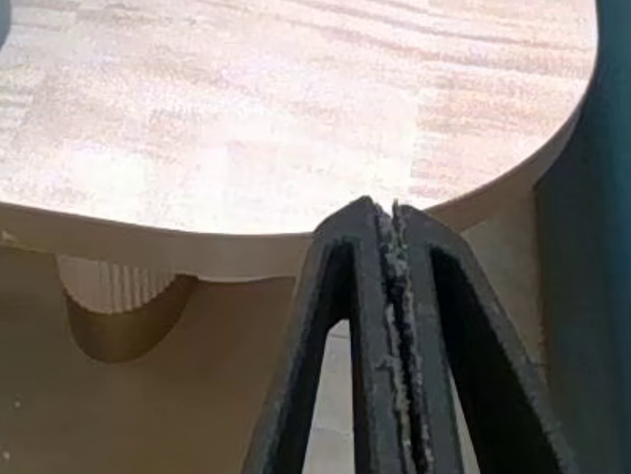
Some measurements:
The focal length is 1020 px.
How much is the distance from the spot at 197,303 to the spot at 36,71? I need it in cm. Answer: 87.8
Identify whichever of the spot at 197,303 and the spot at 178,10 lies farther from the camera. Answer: spot at 197,303
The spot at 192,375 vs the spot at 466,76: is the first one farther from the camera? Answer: yes
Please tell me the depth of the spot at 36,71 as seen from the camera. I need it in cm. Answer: 35.9
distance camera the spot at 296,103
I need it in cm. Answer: 35.8
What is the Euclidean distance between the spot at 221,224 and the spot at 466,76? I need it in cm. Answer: 12.1
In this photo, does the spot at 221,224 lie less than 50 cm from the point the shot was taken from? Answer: yes
